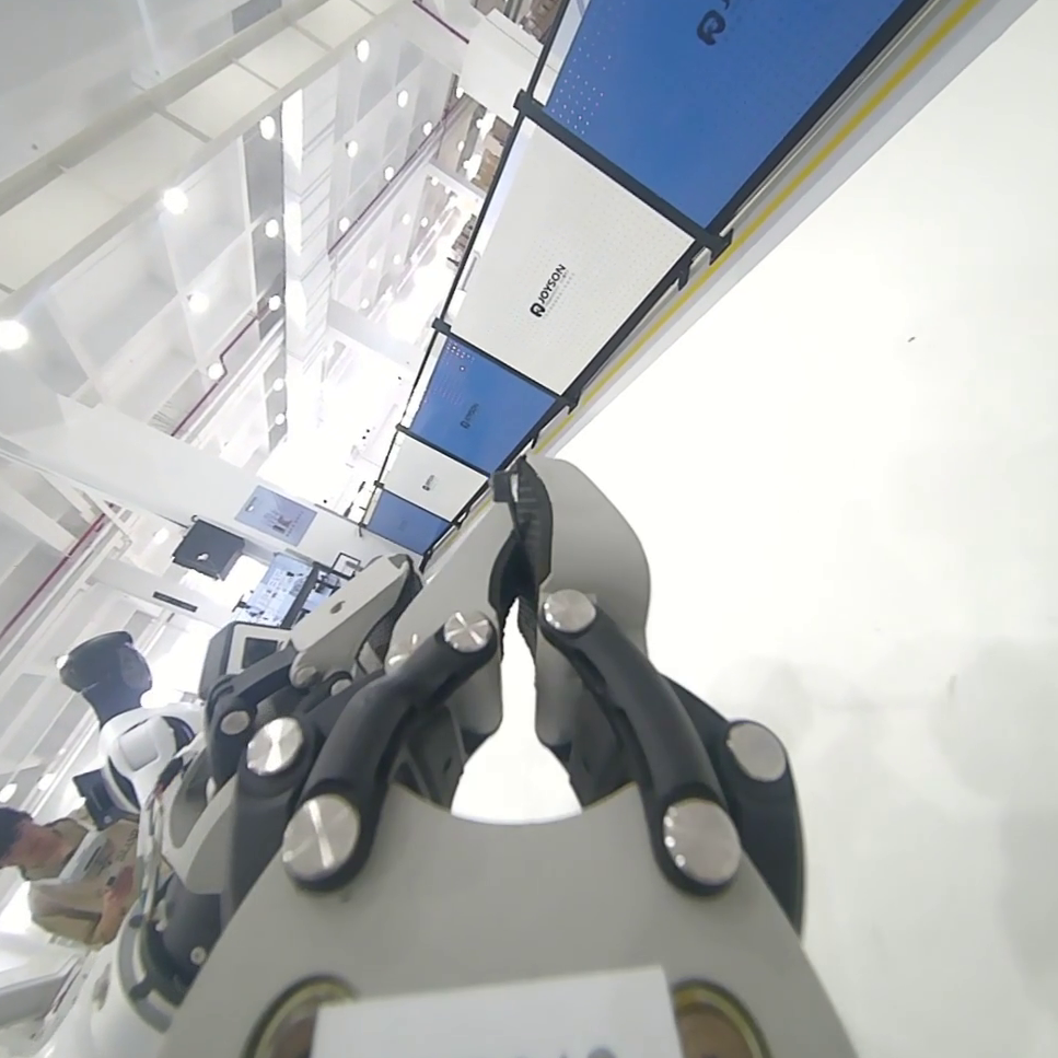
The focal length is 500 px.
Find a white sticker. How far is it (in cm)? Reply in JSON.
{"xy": [489, 1026], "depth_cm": 4.7}
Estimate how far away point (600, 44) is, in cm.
183.5
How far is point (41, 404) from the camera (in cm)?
363.2
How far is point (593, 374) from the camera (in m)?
3.066
